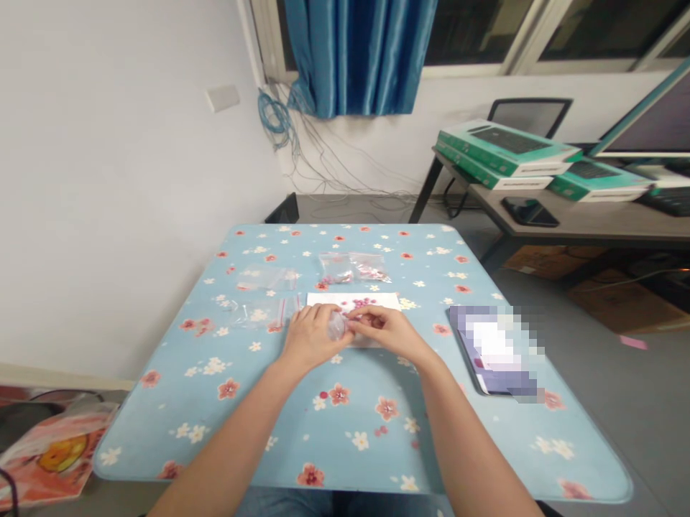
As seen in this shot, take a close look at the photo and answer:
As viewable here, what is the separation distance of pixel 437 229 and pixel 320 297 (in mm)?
397

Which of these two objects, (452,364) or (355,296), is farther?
(355,296)

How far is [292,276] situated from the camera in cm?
47.1

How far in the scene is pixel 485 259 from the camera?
0.644 m

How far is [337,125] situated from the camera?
5.443 feet

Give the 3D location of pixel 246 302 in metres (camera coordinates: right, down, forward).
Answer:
(-0.187, 0.110, 0.415)

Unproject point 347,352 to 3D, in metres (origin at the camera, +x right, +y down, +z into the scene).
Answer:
(0.002, 0.195, 0.357)

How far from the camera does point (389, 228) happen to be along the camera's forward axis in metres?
0.629

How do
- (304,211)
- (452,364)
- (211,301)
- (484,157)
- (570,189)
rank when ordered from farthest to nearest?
(304,211) → (484,157) → (570,189) → (211,301) → (452,364)

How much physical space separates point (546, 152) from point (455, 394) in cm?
81.0

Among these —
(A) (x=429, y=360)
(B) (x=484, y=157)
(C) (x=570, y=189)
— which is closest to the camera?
(A) (x=429, y=360)

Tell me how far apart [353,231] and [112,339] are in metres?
0.683

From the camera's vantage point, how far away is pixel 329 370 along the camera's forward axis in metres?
0.333

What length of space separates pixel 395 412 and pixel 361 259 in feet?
1.128

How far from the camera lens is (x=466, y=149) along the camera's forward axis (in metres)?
0.834

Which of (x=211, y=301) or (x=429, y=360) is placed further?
(x=211, y=301)

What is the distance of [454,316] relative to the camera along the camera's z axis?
423 mm

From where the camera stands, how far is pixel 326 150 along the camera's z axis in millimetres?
1817

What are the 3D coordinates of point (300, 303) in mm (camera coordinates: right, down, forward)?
(-84, 110, 417)

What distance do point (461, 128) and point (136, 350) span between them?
1414 mm

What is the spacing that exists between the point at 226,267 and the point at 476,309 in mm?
508

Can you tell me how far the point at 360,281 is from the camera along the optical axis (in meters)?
0.465

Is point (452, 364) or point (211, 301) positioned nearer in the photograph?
point (452, 364)
